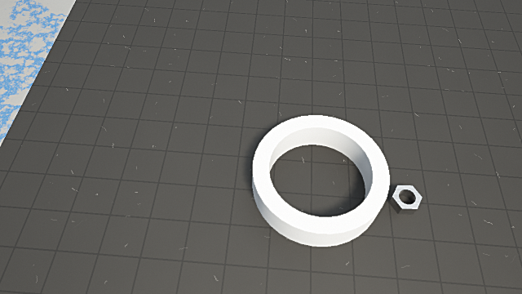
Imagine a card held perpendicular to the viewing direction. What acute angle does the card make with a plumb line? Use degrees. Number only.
56
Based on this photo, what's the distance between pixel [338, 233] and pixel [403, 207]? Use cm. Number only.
5.9
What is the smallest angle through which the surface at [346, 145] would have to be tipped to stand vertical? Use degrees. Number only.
0
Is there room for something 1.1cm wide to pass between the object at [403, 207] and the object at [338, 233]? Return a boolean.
False
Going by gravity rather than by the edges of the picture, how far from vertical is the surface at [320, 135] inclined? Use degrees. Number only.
0
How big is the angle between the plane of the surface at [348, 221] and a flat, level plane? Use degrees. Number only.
0
